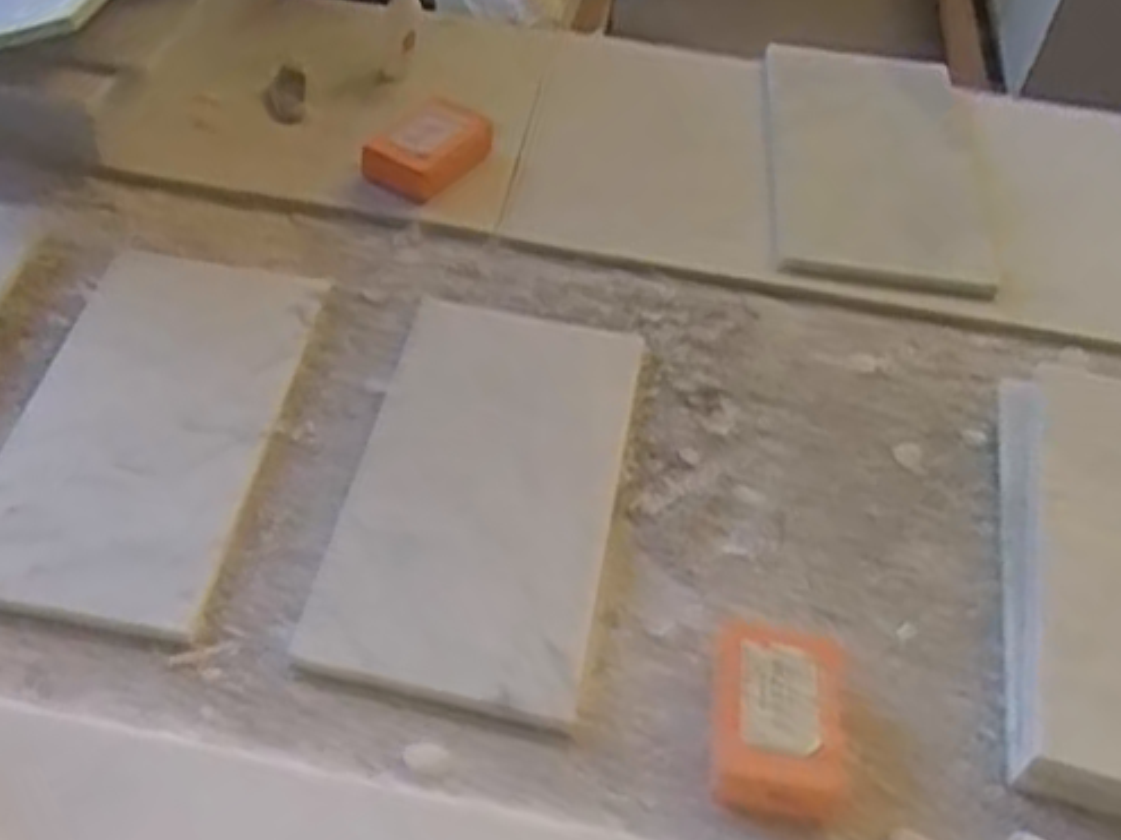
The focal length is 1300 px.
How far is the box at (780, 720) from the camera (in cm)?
65.1
